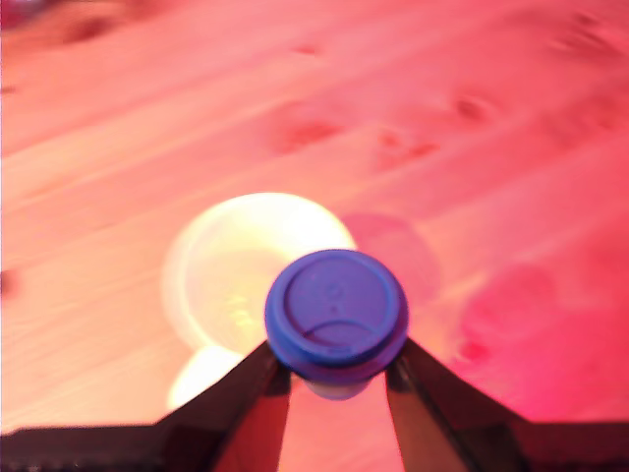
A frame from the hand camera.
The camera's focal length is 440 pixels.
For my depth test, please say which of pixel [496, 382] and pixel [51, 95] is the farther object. Pixel [51, 95]
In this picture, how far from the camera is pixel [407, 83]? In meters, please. 0.36 m
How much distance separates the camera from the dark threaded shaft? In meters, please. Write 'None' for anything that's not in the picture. None
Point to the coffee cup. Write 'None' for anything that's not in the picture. [257, 265]
